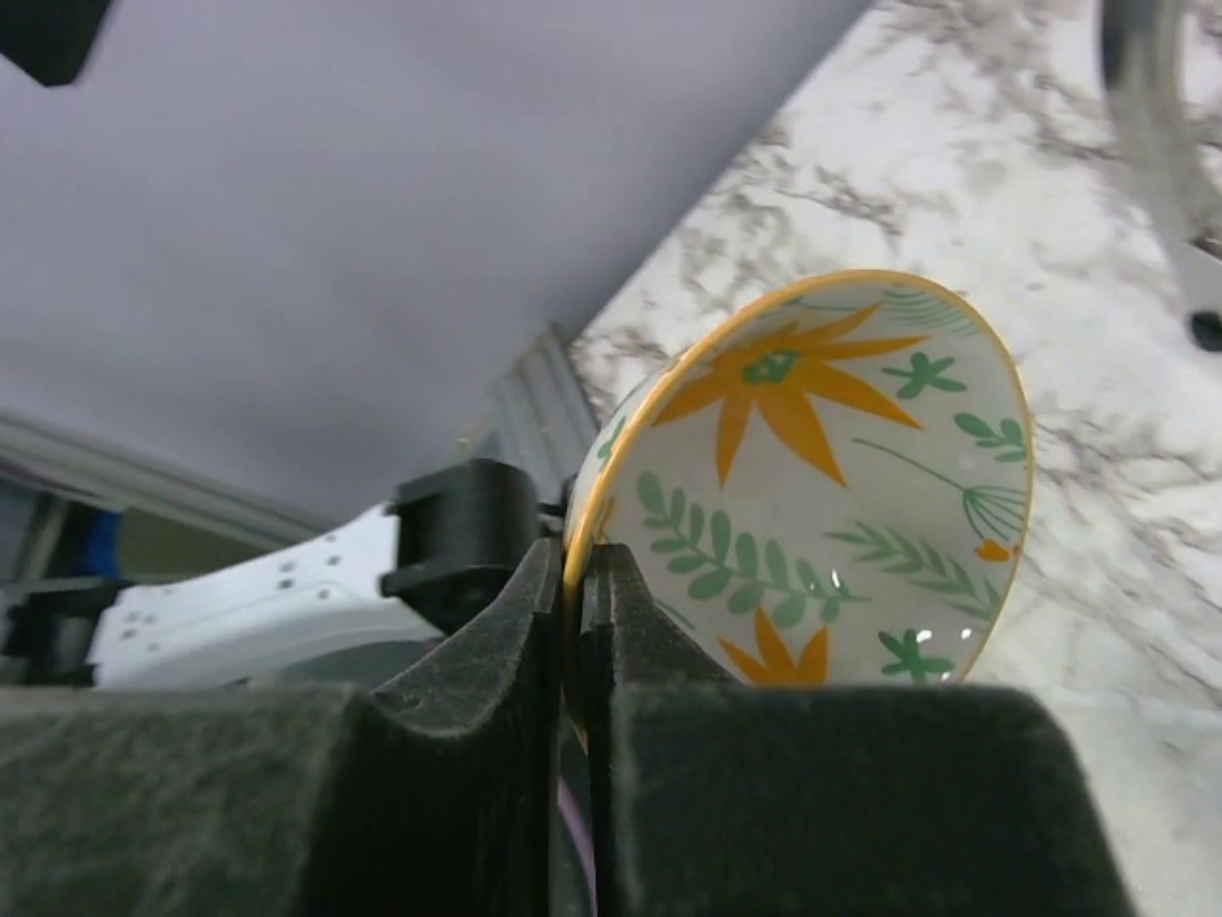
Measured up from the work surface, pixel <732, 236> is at 0.0 cm.
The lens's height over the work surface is 31.9 cm.
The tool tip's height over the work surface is 22.6 cm.
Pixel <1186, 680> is 0.0 cm above the work surface.
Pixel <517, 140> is 12.5 cm above the work surface.
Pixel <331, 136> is 22.9 cm above the work surface.
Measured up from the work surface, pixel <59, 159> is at 35.2 cm.
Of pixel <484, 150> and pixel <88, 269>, pixel <484, 150> is lower.
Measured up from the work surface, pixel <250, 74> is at 28.7 cm.
